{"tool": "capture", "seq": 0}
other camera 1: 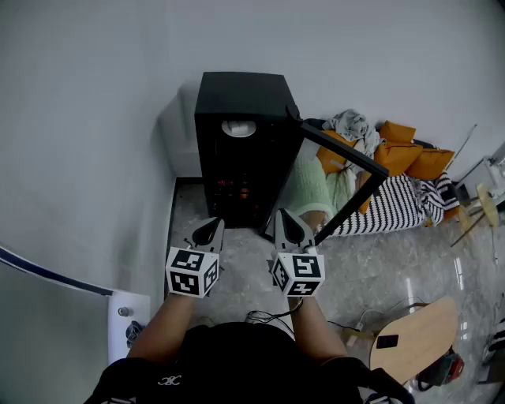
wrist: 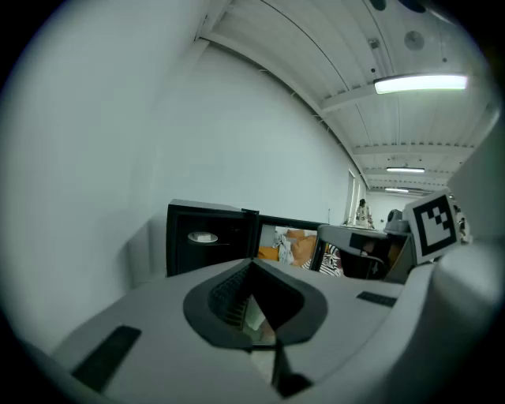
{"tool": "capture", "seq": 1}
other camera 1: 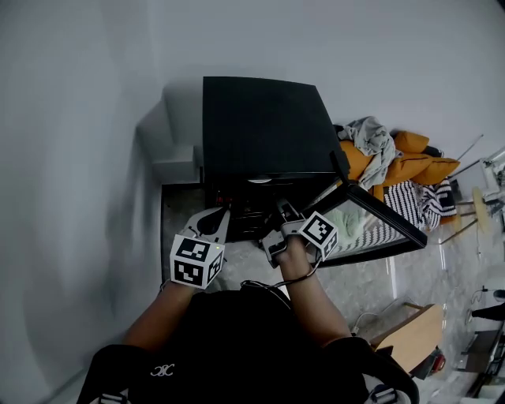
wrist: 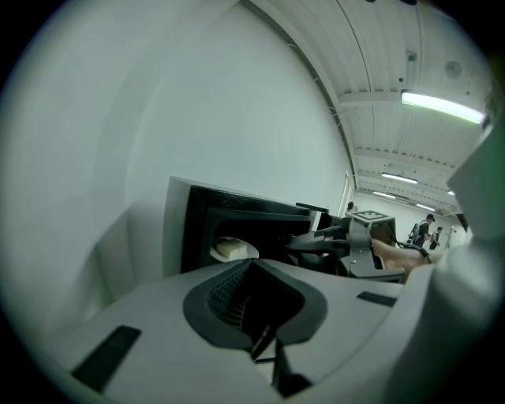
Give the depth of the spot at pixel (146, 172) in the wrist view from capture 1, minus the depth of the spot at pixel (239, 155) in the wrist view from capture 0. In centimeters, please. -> -59.4 centimetres.
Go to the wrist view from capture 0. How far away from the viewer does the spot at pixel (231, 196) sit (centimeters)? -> 97.3 centimetres.
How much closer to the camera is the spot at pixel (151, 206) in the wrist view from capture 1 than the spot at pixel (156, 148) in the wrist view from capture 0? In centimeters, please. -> 21.1 centimetres.
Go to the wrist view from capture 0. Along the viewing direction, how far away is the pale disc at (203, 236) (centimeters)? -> 52.6 centimetres.
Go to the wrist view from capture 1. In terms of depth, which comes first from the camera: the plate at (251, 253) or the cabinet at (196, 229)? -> The cabinet.
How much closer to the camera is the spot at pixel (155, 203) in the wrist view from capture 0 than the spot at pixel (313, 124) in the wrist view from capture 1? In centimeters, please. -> 42.7 centimetres.
